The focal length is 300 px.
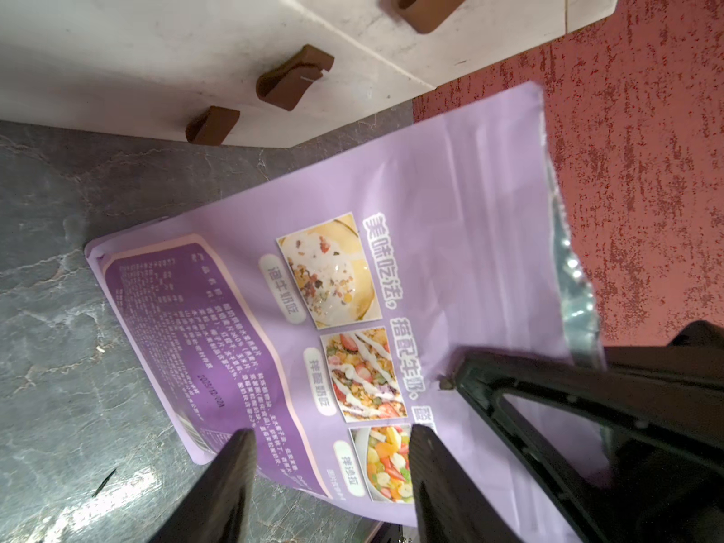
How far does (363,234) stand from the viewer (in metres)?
0.110

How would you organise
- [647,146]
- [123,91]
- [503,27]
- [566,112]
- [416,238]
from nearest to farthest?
[416,238]
[123,91]
[503,27]
[647,146]
[566,112]

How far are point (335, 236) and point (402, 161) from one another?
33 millimetres

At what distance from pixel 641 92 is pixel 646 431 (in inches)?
22.56

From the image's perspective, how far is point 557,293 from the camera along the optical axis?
104 mm

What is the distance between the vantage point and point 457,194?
0.100m

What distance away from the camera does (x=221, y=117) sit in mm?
181

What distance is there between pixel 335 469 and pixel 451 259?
0.345ft

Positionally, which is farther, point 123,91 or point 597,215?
point 597,215

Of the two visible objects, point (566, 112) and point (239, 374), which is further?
point (566, 112)

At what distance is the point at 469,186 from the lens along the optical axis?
0.325 ft

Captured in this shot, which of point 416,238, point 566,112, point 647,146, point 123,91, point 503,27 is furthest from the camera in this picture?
point 566,112

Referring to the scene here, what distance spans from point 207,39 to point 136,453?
22.6 cm

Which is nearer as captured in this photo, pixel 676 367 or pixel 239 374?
pixel 676 367

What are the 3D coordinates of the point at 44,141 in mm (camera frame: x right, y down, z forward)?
(-176, -67, 152)

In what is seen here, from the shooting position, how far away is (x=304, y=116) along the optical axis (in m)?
0.217

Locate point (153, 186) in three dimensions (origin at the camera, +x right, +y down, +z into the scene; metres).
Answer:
(-0.146, -0.056, 0.199)

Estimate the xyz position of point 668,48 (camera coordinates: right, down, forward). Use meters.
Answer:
(0.417, -0.287, 0.461)

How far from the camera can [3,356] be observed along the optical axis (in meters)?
0.137

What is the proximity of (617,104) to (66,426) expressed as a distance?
70.8cm

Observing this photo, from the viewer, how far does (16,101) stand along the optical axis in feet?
0.412

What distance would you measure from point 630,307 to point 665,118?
0.823ft

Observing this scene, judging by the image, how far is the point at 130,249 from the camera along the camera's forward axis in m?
0.138

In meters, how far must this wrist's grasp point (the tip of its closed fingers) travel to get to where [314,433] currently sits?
0.049

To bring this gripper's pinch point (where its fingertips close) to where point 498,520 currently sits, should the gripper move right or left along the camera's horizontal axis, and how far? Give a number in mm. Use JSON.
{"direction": "right", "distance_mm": 36}

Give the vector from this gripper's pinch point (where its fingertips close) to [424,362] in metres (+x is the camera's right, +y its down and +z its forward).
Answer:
(0.032, -0.018, 0.024)

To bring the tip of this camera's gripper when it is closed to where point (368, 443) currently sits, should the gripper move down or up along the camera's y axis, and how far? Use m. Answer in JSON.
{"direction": "down", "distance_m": 0.020}
